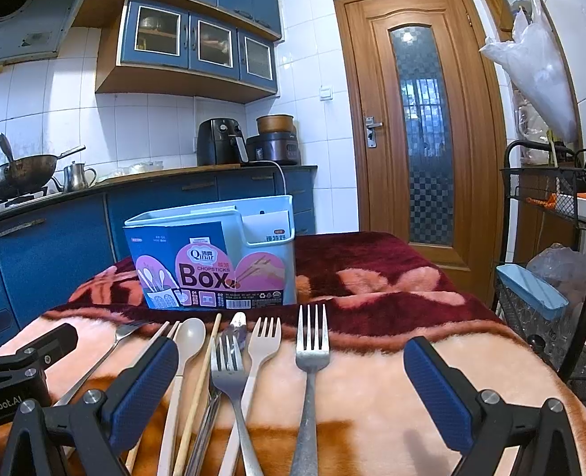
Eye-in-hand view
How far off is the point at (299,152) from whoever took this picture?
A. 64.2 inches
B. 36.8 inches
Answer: A
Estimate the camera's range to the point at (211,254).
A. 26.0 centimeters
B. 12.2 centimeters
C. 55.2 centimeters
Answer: A
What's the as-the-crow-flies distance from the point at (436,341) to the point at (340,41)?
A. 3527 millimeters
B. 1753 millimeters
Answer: B
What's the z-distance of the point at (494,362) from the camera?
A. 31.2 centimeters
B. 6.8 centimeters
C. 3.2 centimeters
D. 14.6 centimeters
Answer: D
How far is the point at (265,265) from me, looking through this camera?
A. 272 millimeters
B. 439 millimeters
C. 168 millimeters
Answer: A
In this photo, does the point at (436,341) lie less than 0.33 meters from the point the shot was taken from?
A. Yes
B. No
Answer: A
